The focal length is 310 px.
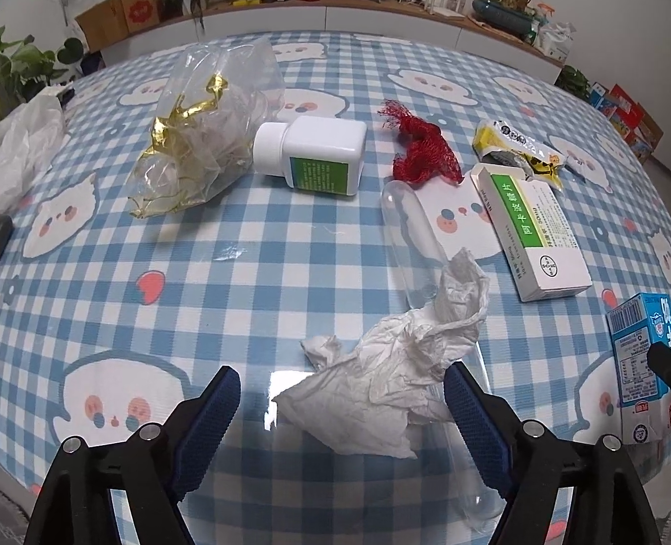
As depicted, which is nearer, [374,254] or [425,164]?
[374,254]

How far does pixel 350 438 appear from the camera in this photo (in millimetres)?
124

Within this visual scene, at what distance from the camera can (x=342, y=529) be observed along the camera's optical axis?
10.8 centimetres

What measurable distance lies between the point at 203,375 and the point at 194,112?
0.452ft

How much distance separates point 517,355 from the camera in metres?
0.154

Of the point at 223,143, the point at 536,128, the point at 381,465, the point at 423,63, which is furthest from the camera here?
the point at 423,63

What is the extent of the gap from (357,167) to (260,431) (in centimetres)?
15.3

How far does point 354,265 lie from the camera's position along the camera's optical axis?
0.576ft

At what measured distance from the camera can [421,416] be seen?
12.3cm

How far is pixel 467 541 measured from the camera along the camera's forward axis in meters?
0.103

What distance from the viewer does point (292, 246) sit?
179 mm

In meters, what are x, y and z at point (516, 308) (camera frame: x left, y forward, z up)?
(-0.114, 0.168, -0.021)

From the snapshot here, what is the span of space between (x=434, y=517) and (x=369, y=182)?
0.693 ft

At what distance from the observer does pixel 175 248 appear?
176 mm

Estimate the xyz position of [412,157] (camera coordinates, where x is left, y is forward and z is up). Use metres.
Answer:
(-0.053, 0.197, 0.080)

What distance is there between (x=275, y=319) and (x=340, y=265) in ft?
0.158

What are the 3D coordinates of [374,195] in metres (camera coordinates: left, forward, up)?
(-0.026, 0.202, 0.052)

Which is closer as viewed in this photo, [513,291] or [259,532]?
[259,532]

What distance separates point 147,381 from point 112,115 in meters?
0.326

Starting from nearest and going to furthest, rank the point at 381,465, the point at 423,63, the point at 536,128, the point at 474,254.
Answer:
the point at 381,465
the point at 474,254
the point at 536,128
the point at 423,63

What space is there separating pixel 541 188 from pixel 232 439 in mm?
264

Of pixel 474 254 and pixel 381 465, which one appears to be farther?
pixel 474 254

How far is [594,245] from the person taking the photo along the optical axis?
0.660 ft
